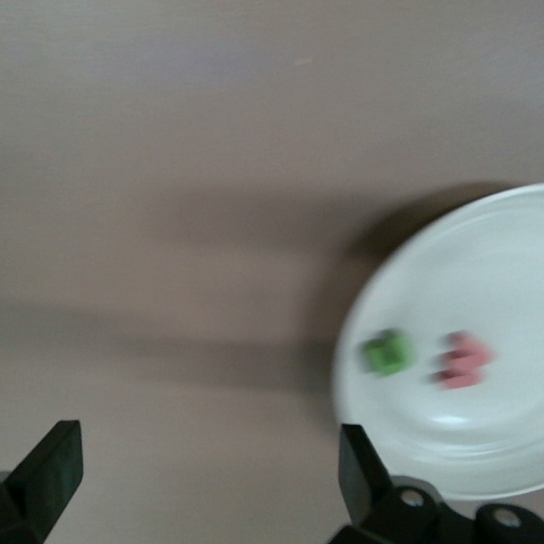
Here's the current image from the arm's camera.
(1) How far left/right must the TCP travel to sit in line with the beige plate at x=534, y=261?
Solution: 17 cm right
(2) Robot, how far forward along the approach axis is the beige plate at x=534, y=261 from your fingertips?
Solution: 8 cm
